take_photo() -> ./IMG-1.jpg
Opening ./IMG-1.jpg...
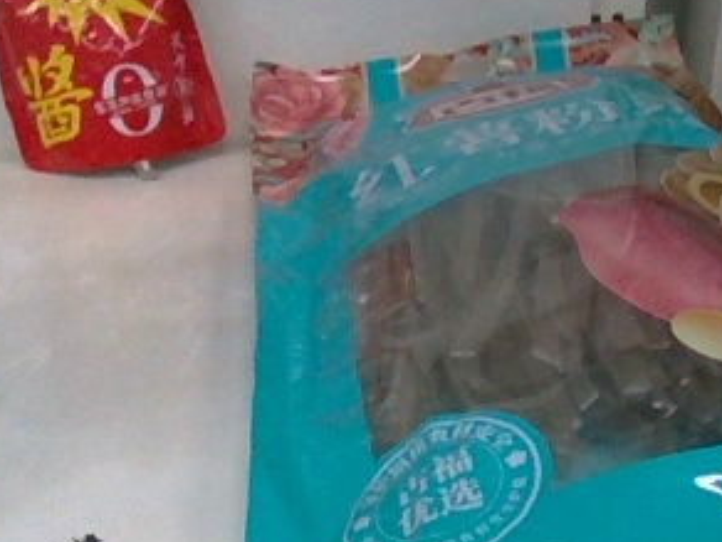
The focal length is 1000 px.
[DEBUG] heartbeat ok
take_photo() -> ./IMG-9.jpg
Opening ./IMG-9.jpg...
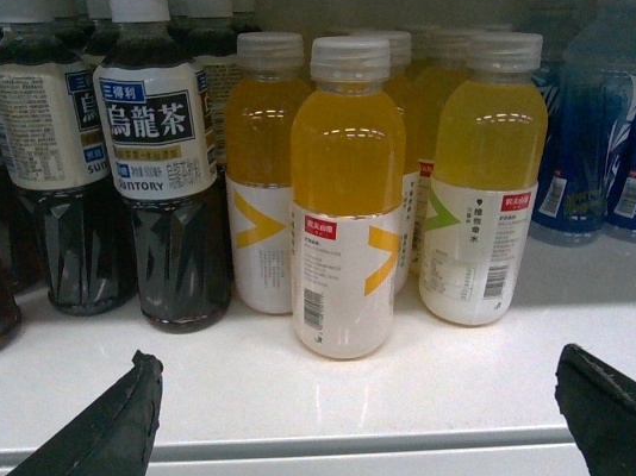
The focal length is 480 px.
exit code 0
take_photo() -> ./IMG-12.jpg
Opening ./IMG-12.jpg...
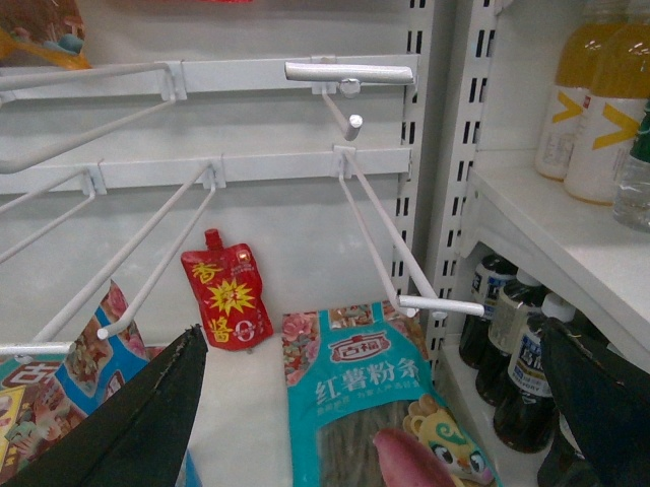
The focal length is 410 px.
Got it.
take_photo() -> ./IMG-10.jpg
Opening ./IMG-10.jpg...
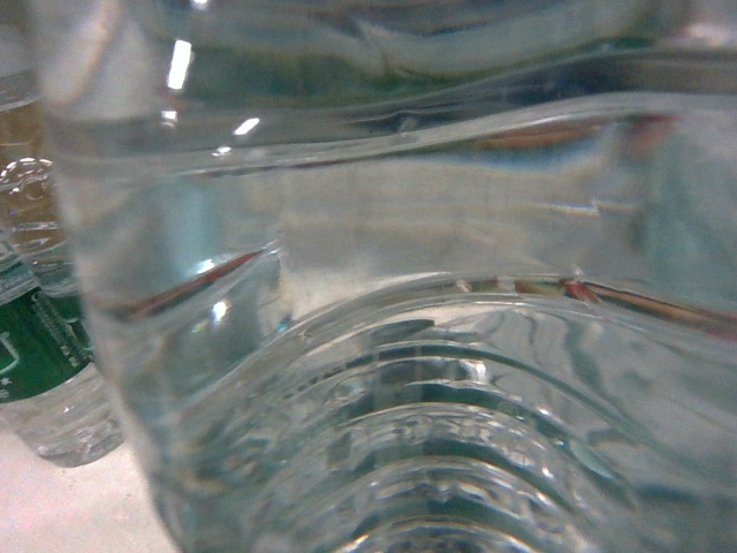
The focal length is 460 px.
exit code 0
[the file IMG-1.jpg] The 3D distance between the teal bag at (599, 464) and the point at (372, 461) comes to 5.1 centimetres.
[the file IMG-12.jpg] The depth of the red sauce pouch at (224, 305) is 53.9 centimetres.
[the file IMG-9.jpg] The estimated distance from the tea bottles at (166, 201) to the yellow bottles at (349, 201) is 10.9 centimetres.
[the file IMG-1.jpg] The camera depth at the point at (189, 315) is 32.9 centimetres.
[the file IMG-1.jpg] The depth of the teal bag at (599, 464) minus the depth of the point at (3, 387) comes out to -11.0 centimetres.
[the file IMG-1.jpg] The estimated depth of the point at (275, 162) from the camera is 41.1 centimetres.
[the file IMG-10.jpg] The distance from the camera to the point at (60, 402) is 25.0 centimetres.
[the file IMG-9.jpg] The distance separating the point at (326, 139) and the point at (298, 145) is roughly 1.9 centimetres.
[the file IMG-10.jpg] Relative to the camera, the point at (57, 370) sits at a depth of 24.2 centimetres.
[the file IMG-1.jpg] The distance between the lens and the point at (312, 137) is 43.1 centimetres.
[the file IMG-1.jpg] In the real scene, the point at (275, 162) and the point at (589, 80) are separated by 12.8 centimetres, point to point.
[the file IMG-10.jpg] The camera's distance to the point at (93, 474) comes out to 27.2 centimetres.
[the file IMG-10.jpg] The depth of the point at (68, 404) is 25.4 centimetres.
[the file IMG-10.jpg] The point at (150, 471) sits 23.6 centimetres from the camera.
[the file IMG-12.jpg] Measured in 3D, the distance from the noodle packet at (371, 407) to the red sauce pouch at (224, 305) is 23.3 centimetres.
